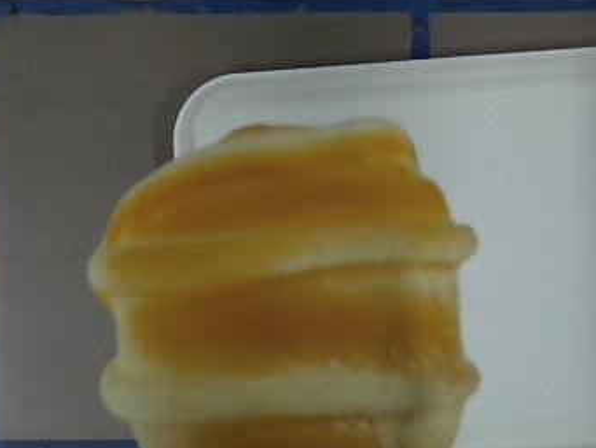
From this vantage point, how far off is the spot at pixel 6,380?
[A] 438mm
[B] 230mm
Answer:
[A] 438mm
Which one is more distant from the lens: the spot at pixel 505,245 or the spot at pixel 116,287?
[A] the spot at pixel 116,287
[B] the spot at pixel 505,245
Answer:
[B] the spot at pixel 505,245
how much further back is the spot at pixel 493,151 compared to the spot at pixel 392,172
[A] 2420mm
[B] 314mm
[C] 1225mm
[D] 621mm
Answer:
[B] 314mm
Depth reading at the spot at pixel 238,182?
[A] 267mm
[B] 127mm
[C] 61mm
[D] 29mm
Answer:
[B] 127mm
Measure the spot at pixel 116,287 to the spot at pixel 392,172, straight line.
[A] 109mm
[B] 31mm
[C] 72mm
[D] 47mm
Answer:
[D] 47mm
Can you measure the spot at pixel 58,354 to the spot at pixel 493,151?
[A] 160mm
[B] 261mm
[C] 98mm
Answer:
[B] 261mm
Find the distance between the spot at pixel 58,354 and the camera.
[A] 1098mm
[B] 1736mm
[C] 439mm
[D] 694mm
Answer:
[C] 439mm
